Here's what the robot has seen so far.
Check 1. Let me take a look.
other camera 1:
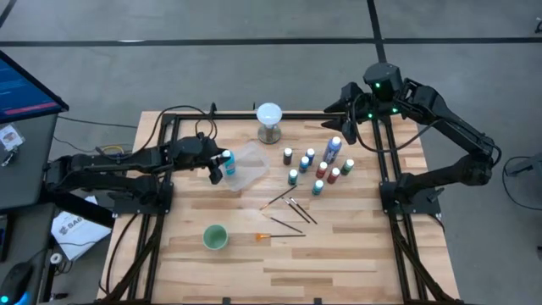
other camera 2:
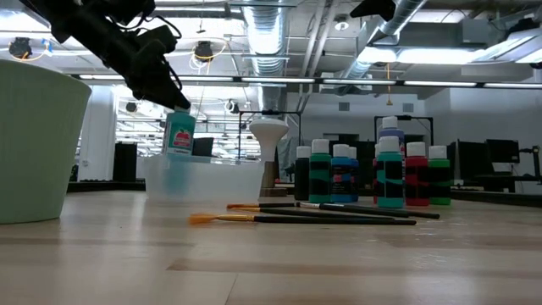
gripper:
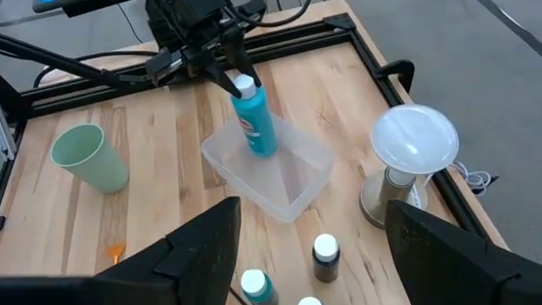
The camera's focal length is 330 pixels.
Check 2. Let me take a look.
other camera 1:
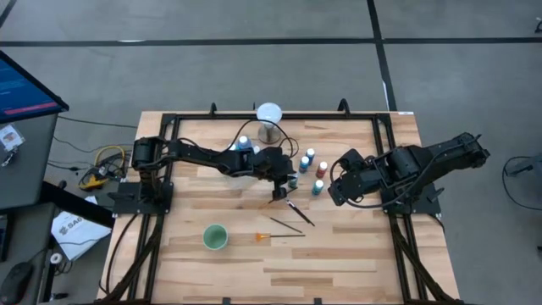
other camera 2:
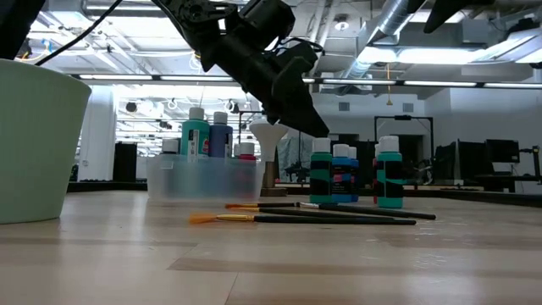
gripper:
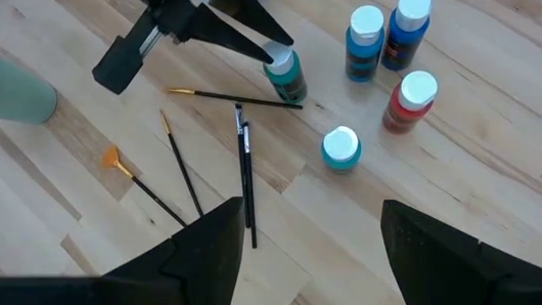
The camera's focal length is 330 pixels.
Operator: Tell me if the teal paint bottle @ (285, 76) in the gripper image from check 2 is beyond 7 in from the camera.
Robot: Yes
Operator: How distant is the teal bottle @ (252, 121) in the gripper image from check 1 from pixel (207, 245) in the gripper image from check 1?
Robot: 16.4 in
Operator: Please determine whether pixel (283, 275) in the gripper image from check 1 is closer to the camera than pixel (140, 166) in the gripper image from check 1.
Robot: Yes
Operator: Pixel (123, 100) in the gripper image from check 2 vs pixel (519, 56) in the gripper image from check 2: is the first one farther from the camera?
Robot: Yes
